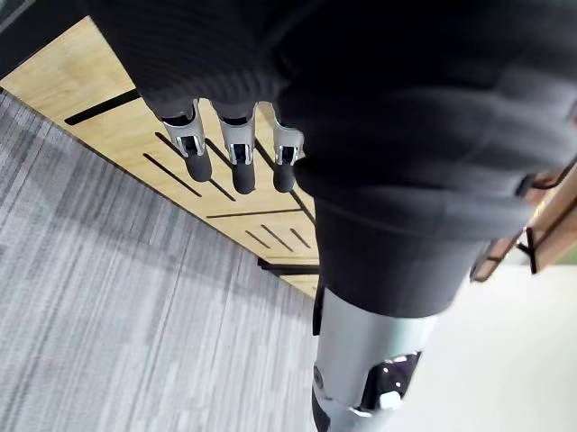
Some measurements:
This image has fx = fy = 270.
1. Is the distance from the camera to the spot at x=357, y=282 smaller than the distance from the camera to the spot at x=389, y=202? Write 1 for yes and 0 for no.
0
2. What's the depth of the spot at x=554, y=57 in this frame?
About 2.1 inches.
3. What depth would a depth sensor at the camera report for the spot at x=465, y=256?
About 2.9 inches.
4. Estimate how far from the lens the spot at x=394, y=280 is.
About 3.2 inches.
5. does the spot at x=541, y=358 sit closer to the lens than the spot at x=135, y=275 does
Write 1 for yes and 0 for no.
0
